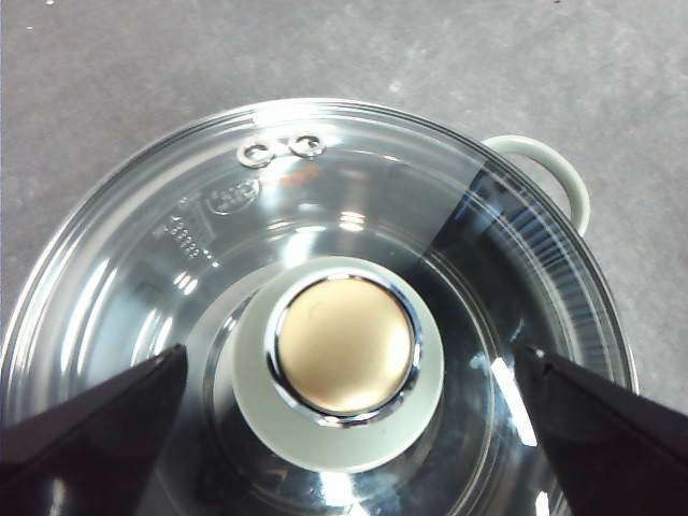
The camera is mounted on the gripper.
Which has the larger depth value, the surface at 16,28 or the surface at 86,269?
The surface at 16,28

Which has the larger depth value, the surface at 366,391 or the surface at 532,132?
The surface at 532,132

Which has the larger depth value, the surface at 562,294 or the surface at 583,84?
The surface at 583,84

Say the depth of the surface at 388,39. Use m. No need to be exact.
Approx. 0.42 meters

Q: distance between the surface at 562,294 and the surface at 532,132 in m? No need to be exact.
Approx. 0.23 meters

